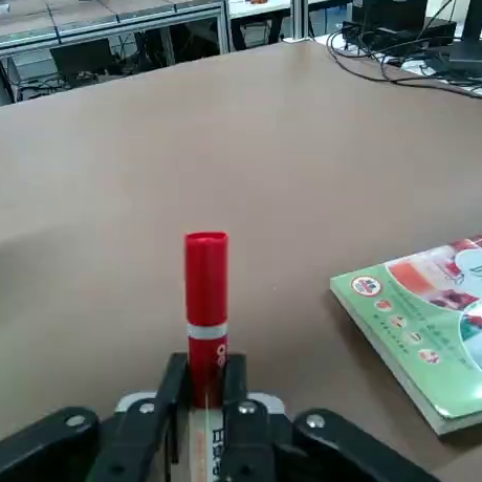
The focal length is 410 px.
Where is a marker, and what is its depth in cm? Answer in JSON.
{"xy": [204, 246], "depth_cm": 13.3}
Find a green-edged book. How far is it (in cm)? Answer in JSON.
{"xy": [461, 316], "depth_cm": 35.7}
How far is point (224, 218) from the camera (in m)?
0.54
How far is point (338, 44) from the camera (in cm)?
115.9
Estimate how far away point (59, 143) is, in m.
0.80
